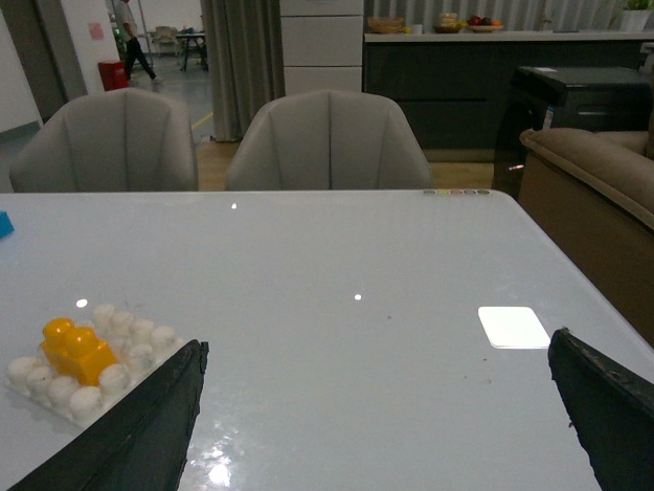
farther from camera: the spot at (176, 149) than the spot at (209, 249)? (Y/N)
Answer: Y
The spot at (284, 137) is how far from the camera? Tell me briefly.
Answer: Approximately 101.4 centimetres.
Please report the distance between the lens and the spot at (294, 103). Tell me briefly.
Answer: Estimated at 103.0 centimetres.
closer to camera: the spot at (613, 144) or the spot at (52, 405)? Answer in a sentence.
Answer: The spot at (52, 405) is closest.
Estimate the camera's range to the spot at (324, 348). Tell me briefly.
Answer: 47.4 centimetres.
